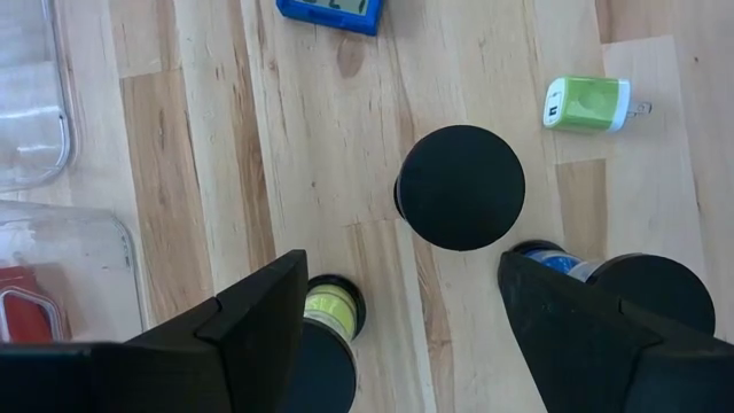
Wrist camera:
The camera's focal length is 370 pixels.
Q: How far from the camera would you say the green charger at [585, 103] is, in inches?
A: 8.0 in
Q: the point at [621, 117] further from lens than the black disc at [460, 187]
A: yes
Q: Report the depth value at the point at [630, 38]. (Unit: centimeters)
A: 22.8 cm
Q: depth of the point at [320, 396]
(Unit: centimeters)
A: 14.0 cm
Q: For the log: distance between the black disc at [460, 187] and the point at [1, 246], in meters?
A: 0.304 m
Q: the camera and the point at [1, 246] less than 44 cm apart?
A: yes
